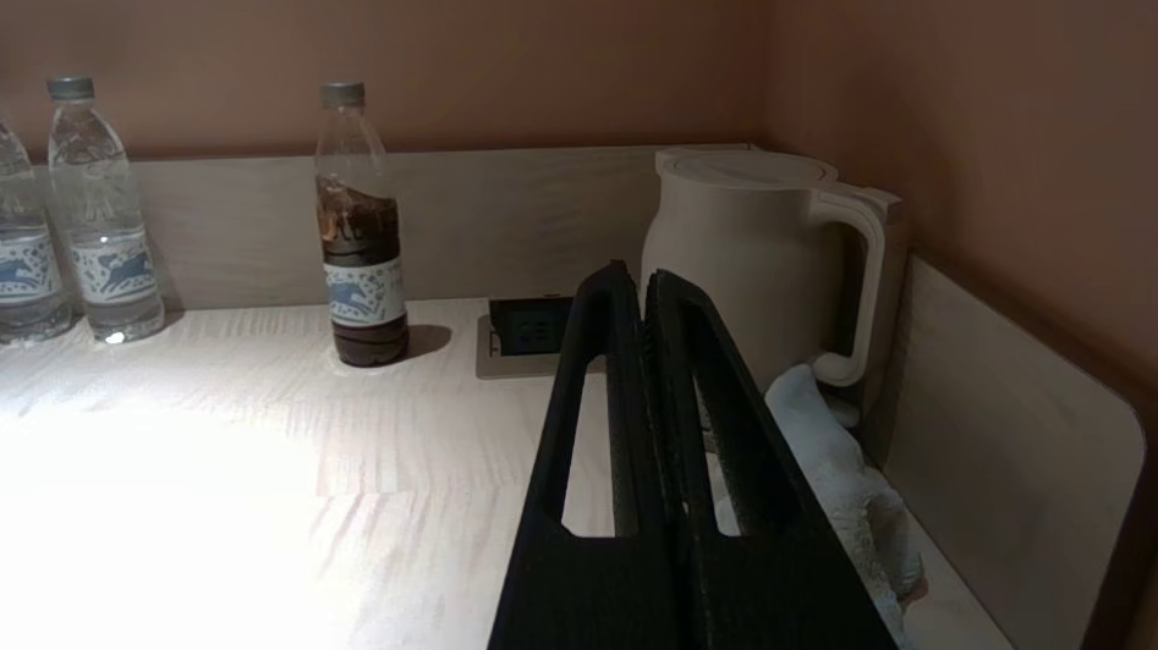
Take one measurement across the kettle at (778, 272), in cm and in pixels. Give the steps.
Real span ≈ 17.3 cm
Opposite edges: (642, 254), (896, 289)
Span in pixels = sqrt((896 - 642)^2 + (289 - 254)^2) = 256 px
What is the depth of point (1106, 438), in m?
0.321
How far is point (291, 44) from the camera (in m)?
0.704
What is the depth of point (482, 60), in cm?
72.3
